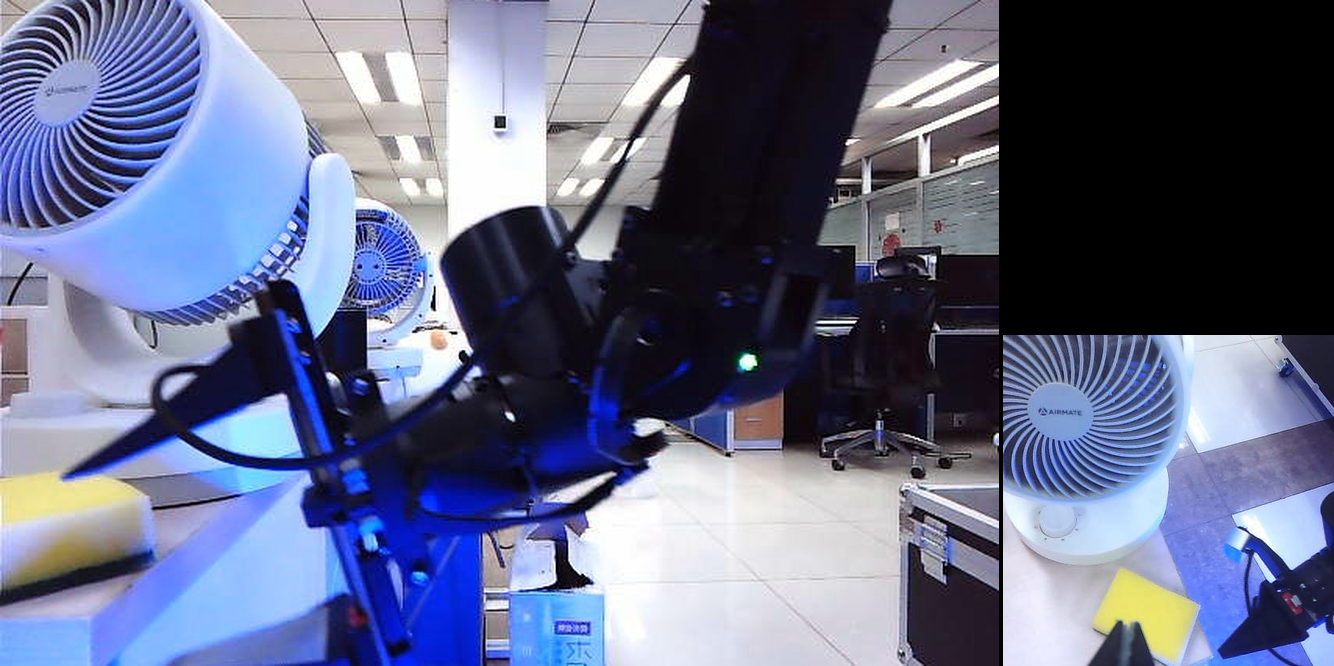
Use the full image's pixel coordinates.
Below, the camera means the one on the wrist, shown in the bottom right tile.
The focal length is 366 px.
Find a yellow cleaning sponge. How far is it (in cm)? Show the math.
Location: (1147, 616)
Edge pixels: (1105, 596), (1189, 638)
Size in pixels = √((1189 - 1105)² + (638 - 596)²) = 94 px
Real size ≈ 10.1 cm
Depth = focal length · real size / size in pixels = 366 · 10.1 / 94 = 39.3 cm
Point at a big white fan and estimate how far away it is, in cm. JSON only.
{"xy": [1055, 407], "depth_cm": 26.4}
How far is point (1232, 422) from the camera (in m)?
1.645
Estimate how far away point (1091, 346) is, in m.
0.239
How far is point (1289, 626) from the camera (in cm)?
35.8
